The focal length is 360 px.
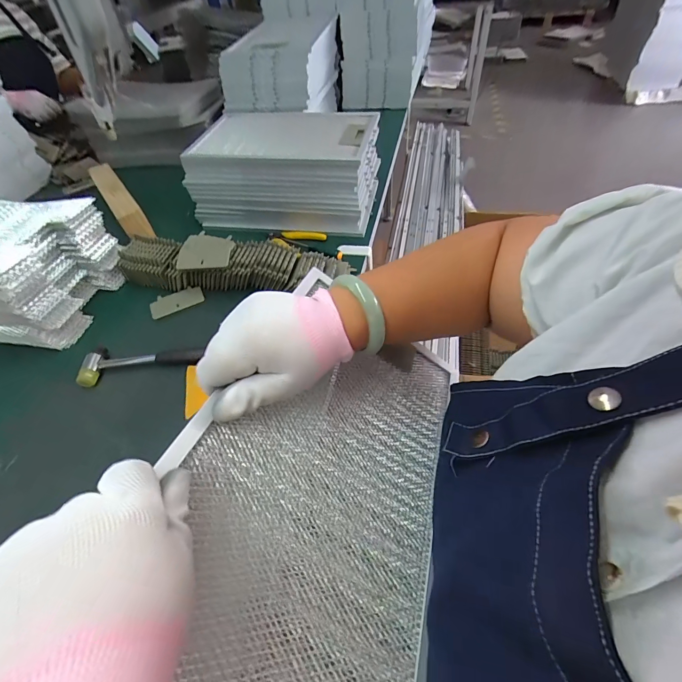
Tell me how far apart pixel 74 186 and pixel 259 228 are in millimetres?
554

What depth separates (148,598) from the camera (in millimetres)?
149

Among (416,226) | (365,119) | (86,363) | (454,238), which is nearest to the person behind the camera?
(454,238)

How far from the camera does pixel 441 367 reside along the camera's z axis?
0.412 metres

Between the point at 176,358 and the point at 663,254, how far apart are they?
20.86 inches

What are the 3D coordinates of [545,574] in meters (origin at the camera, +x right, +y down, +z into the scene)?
(0.089, 0.102, 0.158)

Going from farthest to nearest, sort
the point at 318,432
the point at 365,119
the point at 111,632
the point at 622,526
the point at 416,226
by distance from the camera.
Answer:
the point at 416,226 → the point at 365,119 → the point at 318,432 → the point at 622,526 → the point at 111,632

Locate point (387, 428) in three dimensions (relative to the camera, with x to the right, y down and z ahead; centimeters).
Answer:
(4.3, 8.0, 33.0)

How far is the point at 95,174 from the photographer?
77.7 cm

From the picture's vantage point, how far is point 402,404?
0.355 meters

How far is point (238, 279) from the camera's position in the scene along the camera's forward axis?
1.950 feet

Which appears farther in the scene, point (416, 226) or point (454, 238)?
point (416, 226)

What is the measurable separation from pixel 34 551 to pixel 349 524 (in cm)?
18.3

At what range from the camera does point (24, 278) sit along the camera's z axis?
493mm

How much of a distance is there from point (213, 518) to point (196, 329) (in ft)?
1.188

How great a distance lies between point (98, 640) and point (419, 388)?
0.307 metres

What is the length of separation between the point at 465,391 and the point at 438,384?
3.84 inches

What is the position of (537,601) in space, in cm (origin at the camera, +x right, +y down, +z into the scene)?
(8.3, 11.0, 15.3)

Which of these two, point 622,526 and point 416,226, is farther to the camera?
point 416,226

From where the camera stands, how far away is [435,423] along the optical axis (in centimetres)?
35.7

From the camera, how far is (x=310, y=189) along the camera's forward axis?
2.106ft

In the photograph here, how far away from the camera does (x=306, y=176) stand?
631 mm

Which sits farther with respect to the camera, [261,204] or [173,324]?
[261,204]
